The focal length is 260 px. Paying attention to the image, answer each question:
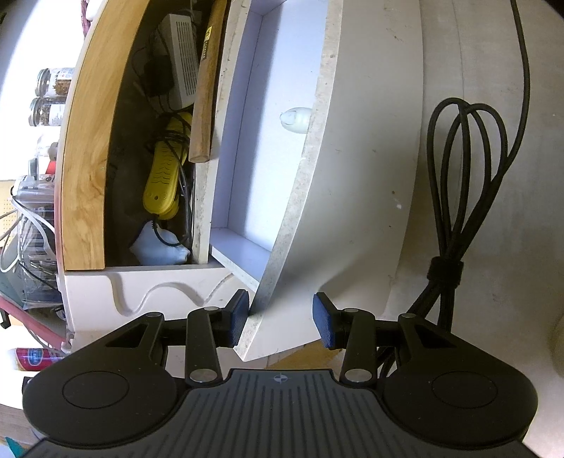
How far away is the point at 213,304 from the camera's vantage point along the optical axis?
0.315m

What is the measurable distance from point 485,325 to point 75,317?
439 mm

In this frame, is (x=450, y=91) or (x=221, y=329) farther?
(x=450, y=91)

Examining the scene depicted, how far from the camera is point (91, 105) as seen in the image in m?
0.184

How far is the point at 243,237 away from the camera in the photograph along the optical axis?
384mm

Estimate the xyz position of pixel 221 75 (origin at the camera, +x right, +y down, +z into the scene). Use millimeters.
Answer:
(-74, -197, 270)

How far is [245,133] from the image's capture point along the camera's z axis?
382 mm

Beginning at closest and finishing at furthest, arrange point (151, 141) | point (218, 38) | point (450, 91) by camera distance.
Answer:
1. point (450, 91)
2. point (218, 38)
3. point (151, 141)

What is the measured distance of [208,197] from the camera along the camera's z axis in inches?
11.87

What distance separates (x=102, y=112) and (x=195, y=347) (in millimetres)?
249

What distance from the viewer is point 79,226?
0.212m

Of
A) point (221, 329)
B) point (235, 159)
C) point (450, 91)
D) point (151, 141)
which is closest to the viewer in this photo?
point (221, 329)

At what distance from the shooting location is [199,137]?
26.8 cm

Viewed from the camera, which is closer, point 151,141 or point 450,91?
point 450,91

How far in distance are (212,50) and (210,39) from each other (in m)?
0.021

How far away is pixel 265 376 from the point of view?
62mm

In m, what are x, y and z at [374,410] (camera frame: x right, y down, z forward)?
(0.021, 0.039, 0.047)

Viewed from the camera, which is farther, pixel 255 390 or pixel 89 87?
pixel 89 87

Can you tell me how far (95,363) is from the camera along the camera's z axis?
0.054 meters

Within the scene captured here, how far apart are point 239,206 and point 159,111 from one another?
192 millimetres

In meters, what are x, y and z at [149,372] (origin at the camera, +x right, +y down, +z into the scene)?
(-0.035, 0.036, 0.057)

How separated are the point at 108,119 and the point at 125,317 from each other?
21.7 centimetres

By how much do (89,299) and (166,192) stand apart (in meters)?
0.164
